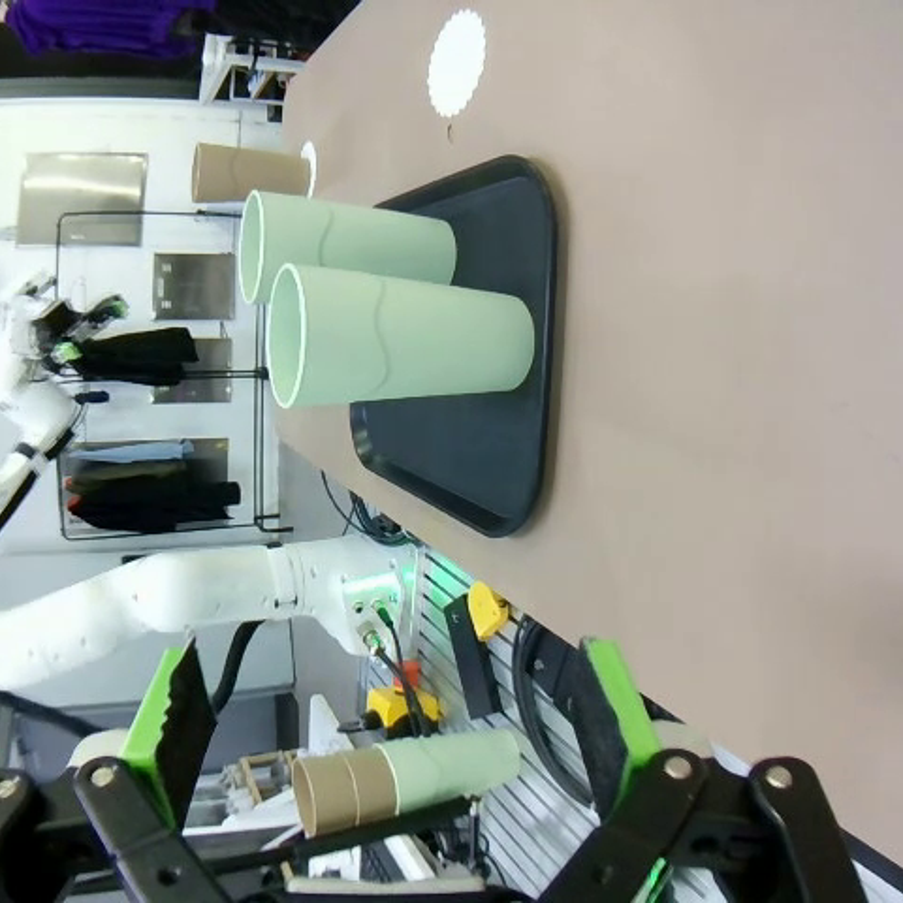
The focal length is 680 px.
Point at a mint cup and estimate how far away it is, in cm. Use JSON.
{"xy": [286, 230], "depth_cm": 45.2}
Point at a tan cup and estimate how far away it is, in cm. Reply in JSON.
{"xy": [228, 174], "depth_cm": 83.1}
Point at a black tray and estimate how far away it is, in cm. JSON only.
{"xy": [467, 452], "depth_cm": 52.0}
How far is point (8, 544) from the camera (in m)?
3.783
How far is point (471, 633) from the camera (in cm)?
79.4
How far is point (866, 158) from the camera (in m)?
0.203
